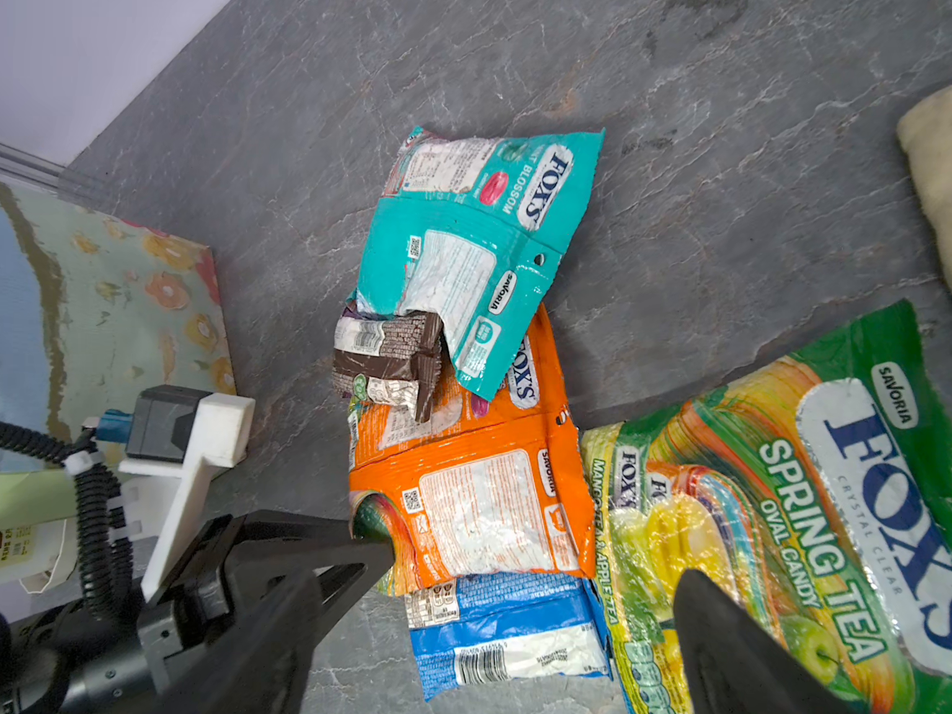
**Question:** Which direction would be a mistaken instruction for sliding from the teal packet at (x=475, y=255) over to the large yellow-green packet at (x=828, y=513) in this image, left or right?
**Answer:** left

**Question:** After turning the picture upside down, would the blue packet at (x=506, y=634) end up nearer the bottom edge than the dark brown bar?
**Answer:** no

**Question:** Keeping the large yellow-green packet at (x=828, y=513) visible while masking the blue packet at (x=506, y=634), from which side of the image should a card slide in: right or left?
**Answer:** left

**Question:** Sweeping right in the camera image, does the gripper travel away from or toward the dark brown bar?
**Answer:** away from

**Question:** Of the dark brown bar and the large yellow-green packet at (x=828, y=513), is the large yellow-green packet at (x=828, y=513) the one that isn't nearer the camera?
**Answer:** no

